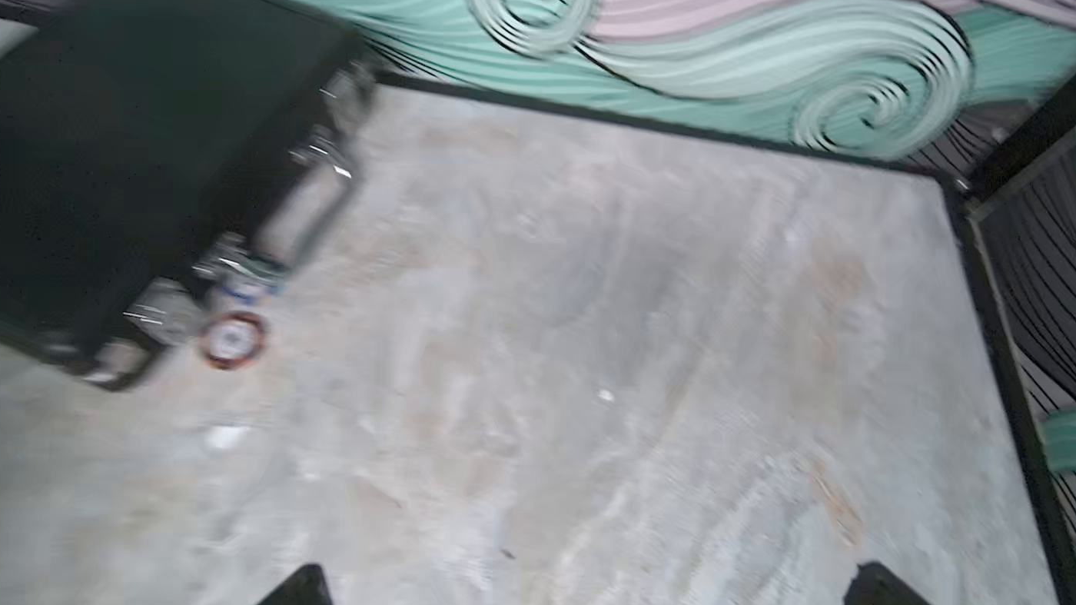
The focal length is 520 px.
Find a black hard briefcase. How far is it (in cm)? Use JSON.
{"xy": [68, 164], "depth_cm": 32.9}
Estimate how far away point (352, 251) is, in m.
0.403
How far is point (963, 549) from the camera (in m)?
0.371
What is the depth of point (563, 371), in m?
0.385
